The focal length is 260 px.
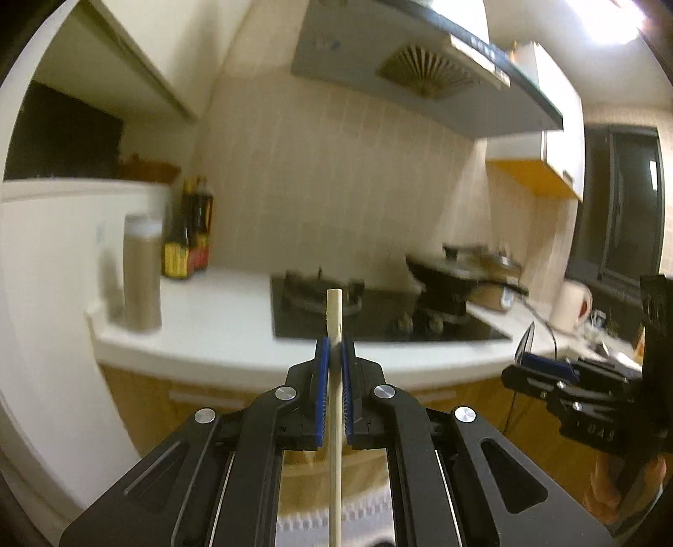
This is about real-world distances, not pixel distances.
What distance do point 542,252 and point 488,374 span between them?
1.092 metres

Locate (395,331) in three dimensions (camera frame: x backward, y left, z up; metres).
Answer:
(-0.611, -0.140, -0.127)

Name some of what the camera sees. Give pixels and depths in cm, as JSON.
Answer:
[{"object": "chopstick", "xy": [335, 312], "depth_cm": 13.7}, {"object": "counter", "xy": [219, 320], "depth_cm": 48.1}]

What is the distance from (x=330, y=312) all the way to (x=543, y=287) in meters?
1.565

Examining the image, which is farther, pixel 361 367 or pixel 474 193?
pixel 474 193

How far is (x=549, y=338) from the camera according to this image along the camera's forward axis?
2.511ft

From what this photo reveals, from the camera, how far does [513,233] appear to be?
3.939 feet

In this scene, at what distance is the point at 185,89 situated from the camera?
0.467m

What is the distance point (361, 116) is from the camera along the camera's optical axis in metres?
0.844

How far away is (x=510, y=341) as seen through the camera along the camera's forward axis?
0.667 m

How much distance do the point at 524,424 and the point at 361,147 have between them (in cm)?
131.2

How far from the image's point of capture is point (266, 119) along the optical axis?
765mm

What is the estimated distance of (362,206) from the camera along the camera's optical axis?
950mm

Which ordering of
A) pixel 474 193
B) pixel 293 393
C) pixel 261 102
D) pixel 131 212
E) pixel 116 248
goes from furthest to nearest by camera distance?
pixel 474 193, pixel 261 102, pixel 131 212, pixel 116 248, pixel 293 393

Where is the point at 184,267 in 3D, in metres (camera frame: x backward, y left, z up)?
(-0.605, 0.408, 0.030)

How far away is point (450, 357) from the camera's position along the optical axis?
1.718ft

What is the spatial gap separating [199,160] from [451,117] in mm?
1006

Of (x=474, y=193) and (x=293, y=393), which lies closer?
(x=293, y=393)
